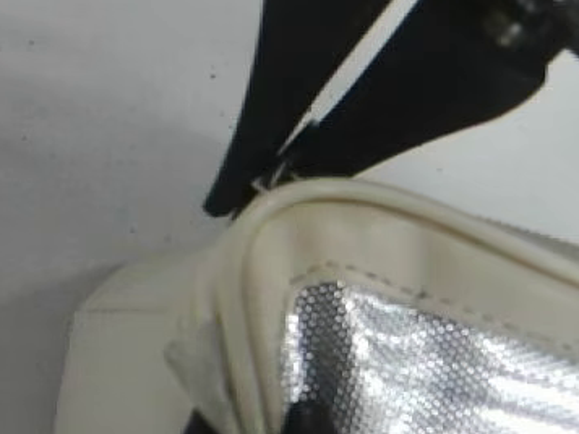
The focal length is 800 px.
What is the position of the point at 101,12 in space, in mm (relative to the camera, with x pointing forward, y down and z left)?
(238, -61, 56)

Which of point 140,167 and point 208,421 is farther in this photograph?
point 140,167

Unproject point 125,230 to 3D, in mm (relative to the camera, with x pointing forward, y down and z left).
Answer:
(233, 4, 48)

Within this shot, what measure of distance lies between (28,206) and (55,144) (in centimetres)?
2.0

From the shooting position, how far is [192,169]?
0.242 meters

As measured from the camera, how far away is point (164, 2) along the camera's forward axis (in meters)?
0.245

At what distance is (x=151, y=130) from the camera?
0.785ft

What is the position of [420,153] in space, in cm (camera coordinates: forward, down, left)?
(27.0, -2.1, -4.3)

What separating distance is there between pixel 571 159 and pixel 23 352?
19.5 centimetres

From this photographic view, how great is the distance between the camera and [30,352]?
221 mm

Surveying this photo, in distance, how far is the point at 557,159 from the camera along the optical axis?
0.939ft

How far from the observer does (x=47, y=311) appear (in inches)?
8.81

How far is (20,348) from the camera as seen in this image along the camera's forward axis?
220mm

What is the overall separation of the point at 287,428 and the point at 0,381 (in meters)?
0.135

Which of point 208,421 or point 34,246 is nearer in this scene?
point 208,421

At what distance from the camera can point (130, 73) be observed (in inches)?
9.42

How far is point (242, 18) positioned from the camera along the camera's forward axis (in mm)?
253

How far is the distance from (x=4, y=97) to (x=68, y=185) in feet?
0.100

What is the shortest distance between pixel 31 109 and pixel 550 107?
175 mm
